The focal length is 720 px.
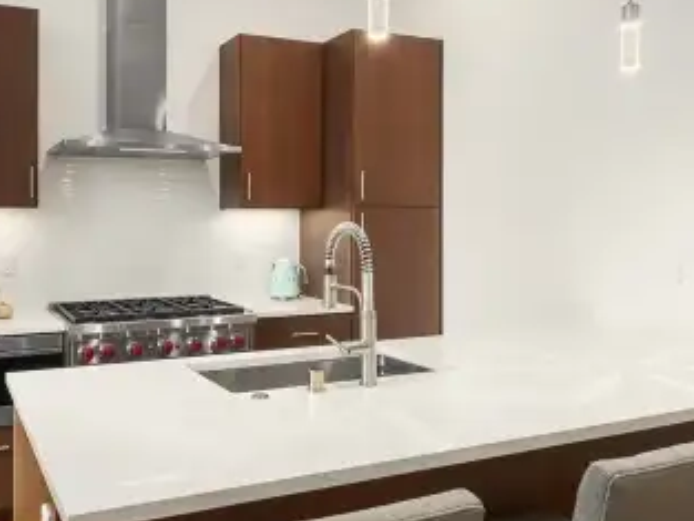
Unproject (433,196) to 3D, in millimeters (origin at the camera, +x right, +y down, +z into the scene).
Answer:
(487, -384, 4254)

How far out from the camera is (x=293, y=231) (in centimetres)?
446

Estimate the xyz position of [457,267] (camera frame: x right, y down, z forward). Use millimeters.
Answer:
(608, 24, 4197)

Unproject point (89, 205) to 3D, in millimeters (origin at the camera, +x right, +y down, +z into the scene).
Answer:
(-1423, -305, 3806)

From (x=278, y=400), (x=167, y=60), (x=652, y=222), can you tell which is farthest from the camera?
(x=167, y=60)

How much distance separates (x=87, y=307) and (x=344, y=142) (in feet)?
5.40

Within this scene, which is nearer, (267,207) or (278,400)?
(278,400)

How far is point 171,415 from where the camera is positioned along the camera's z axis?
1.66 m

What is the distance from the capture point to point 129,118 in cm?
362

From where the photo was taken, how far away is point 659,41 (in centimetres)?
305

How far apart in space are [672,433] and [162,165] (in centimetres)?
285

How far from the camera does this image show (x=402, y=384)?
82.9 inches

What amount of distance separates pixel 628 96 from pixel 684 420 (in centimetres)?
170

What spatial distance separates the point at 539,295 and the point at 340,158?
4.16 feet

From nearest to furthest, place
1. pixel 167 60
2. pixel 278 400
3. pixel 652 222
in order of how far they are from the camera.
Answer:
1. pixel 278 400
2. pixel 652 222
3. pixel 167 60

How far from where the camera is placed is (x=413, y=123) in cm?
412

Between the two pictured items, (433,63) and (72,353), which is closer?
(72,353)

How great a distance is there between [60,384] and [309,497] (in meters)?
0.74

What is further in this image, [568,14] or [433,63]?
[433,63]

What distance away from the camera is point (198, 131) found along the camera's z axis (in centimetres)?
410

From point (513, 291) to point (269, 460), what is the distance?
8.55ft

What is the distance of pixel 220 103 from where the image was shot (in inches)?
163

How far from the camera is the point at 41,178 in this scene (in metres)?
3.63
